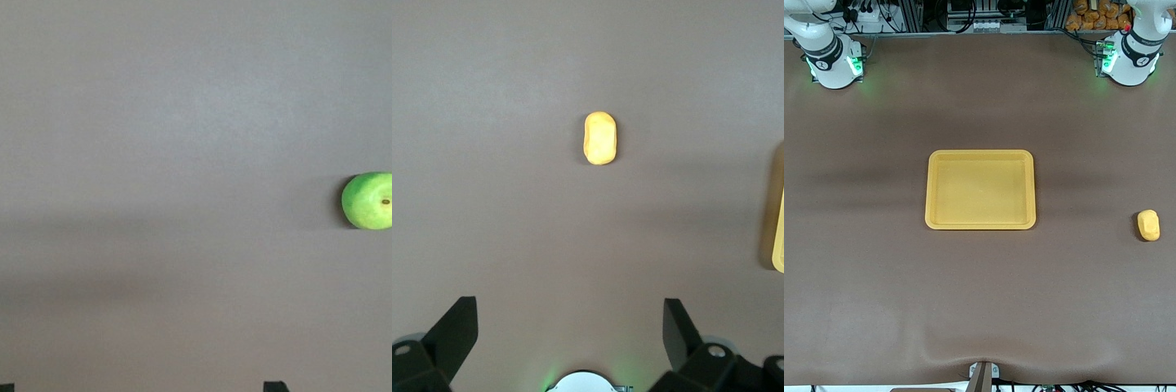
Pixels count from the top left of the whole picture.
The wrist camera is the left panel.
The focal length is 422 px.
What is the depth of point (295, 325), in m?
0.636
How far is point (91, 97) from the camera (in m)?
0.577
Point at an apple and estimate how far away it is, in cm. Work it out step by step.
Location: (377, 200)
Edge pixels: (376, 172), (376, 229)
Apparent size = 229 − 172 = 57 px
Real size ≈ 7.5 cm
Distance = focal length × real size ÷ apparent size = 422 × 7.5 ÷ 57 = 55.5 cm
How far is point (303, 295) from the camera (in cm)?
62.8
